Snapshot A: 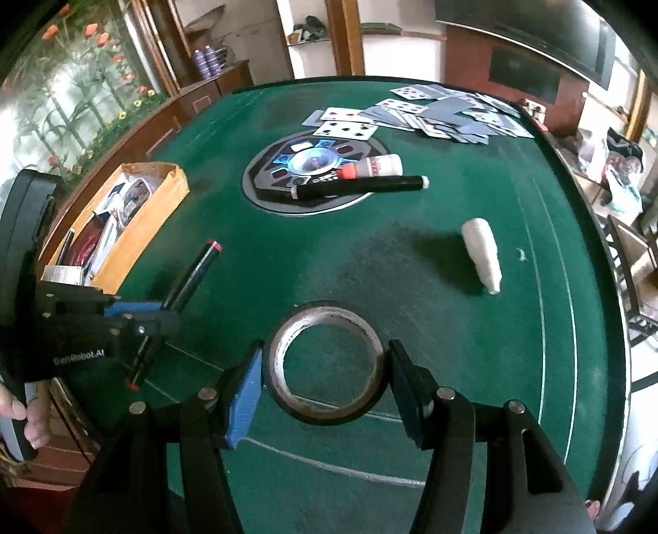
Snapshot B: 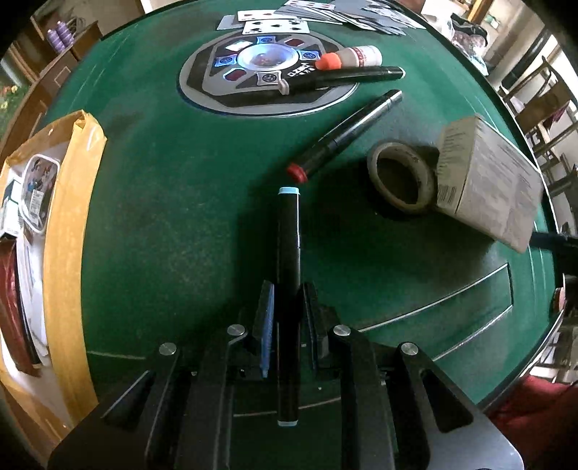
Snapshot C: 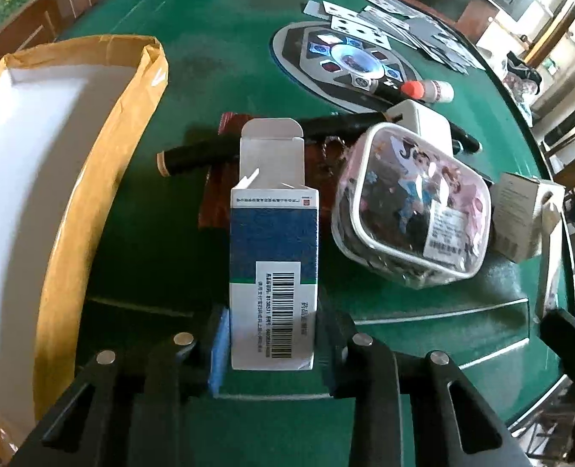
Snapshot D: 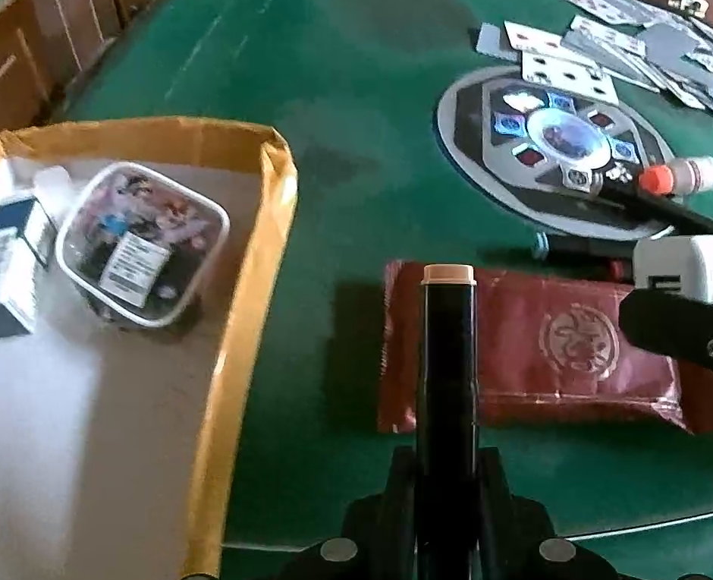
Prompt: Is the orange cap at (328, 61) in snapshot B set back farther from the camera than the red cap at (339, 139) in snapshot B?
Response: Yes.

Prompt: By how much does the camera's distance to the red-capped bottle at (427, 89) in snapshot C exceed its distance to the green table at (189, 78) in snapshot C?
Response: 33 mm farther.

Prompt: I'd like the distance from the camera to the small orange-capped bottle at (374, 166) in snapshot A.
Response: Close to 248 mm.

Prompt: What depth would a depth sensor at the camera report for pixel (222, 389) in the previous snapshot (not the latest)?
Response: I'd say 125 mm.

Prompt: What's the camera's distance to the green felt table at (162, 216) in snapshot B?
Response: I'd estimate 163 mm.

